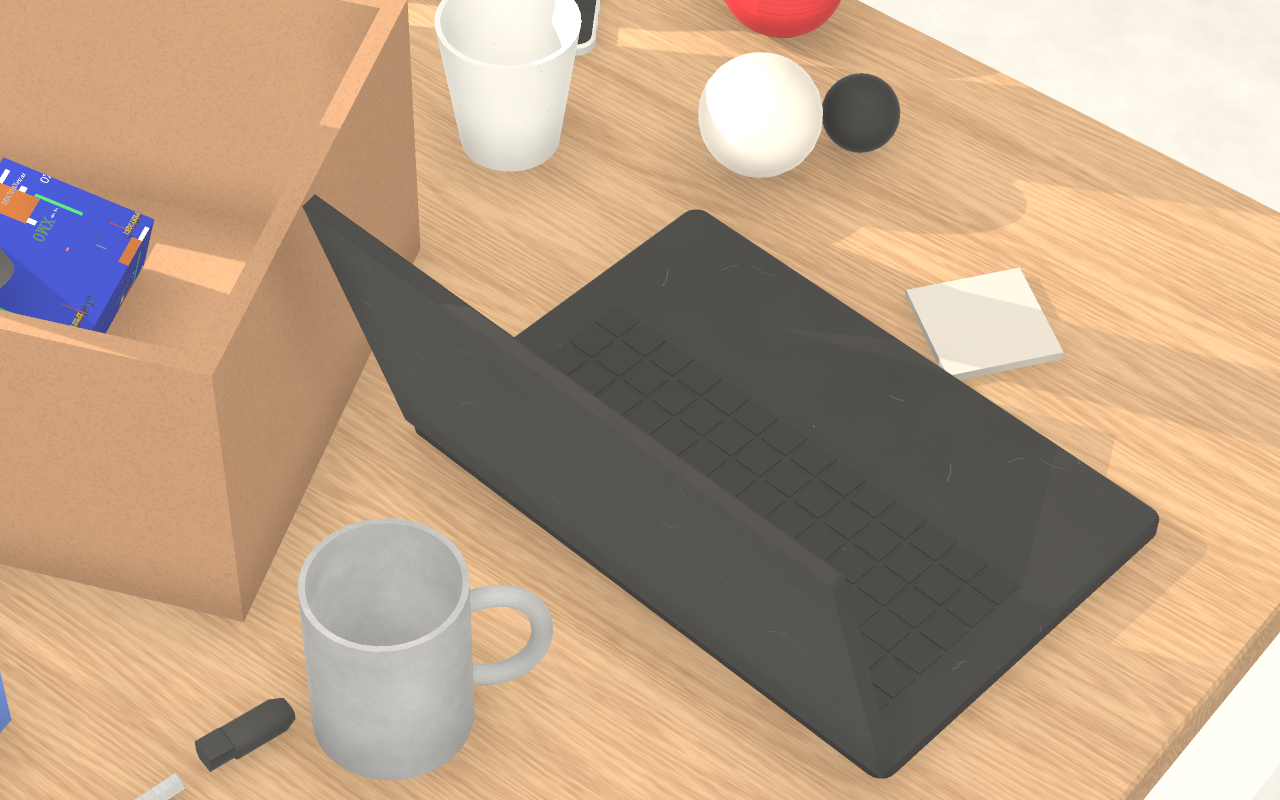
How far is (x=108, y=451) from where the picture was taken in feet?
4.406

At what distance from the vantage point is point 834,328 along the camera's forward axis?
5.015 feet

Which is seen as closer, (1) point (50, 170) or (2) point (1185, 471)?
(2) point (1185, 471)

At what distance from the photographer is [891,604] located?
140.8 cm

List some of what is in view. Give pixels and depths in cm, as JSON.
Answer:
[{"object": "laptop", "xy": [785, 435], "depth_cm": 147.7}]

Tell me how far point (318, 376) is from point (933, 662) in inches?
12.77

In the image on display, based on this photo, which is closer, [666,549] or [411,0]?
[666,549]

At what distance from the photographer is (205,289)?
1.552 metres

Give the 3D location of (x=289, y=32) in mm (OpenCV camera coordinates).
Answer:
(-173, -181, 1477)

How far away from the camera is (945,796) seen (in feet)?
4.429

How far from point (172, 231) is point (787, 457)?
1.171ft

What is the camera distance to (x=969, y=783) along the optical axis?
1355mm

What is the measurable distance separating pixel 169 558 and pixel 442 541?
14.7cm

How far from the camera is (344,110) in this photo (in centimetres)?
139.9

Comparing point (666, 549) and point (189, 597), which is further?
point (189, 597)

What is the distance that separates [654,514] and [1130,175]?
18.05 inches

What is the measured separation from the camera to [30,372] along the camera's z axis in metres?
1.317

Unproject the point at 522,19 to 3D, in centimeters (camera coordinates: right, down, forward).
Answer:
(-6.3, -20.5, 161.7)
